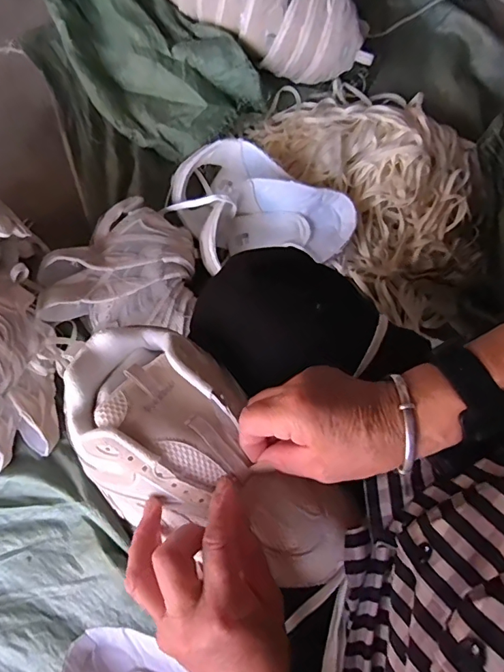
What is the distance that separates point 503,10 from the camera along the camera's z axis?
89.9 cm

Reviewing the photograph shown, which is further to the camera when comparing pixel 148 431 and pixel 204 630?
pixel 148 431

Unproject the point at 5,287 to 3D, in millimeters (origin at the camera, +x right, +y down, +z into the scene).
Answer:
(-301, -59, 566)

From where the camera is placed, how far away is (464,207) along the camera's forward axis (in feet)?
2.422

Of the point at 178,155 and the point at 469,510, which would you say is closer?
the point at 469,510

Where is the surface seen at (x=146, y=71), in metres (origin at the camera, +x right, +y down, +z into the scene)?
(-0.180, -0.450, 0.790)

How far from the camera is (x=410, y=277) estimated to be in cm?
73.8

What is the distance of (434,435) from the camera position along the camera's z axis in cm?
28.0

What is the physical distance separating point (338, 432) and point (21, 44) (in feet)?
3.137

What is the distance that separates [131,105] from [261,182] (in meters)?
0.311

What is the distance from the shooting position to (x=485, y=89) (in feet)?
2.864

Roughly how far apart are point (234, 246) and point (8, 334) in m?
0.356

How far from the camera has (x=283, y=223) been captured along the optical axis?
73.0 centimetres

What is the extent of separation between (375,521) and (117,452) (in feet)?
0.627

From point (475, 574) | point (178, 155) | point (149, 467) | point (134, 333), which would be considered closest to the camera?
point (475, 574)

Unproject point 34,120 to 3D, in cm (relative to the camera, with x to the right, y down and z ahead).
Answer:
(-38.9, -38.6, 83.0)

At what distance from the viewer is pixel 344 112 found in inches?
30.16

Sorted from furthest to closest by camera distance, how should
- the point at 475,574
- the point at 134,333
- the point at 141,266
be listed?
the point at 141,266 → the point at 134,333 → the point at 475,574

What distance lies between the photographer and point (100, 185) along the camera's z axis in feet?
2.671

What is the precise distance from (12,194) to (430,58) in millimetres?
807

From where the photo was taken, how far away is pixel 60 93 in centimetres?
84.5

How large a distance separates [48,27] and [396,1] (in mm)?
668

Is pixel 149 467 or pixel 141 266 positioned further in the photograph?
pixel 141 266
